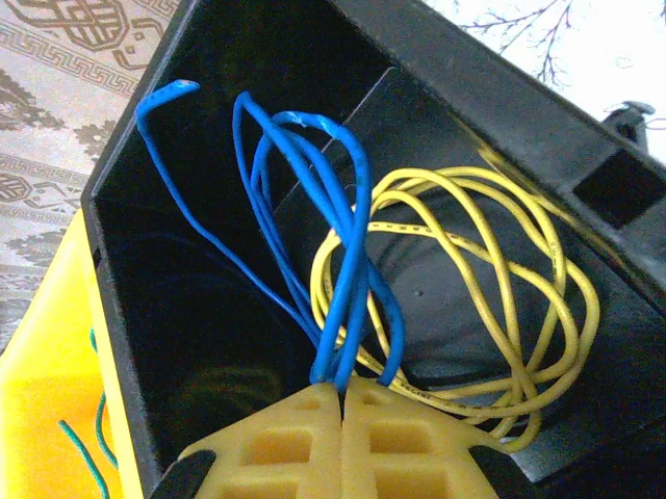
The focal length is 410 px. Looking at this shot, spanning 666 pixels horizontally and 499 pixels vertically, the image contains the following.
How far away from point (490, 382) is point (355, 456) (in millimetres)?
66

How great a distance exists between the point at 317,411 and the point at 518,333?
63mm

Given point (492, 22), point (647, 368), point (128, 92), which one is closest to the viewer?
point (647, 368)

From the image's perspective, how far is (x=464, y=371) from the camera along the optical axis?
0.127 metres

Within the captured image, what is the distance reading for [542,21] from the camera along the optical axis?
0.129m

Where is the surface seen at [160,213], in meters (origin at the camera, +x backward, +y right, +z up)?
(-0.159, -0.069, 0.014)

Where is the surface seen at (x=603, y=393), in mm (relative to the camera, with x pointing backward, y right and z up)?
(-104, 69, -37)

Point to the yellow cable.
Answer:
[520,270]

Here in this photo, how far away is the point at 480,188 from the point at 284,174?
0.092 meters

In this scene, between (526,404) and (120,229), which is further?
(120,229)

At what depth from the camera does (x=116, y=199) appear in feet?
0.488

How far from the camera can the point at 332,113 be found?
170 millimetres

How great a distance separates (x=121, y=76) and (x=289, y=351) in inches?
6.69

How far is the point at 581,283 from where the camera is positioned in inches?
3.95

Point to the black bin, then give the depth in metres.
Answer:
(500, 94), 0.055 metres

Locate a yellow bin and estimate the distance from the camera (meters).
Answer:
(42,364), 0.194 meters

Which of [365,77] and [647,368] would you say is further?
[365,77]

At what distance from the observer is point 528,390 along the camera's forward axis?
10.3cm

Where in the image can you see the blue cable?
(343,208)

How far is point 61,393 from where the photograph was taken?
0.663 feet

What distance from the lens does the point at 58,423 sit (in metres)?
0.195
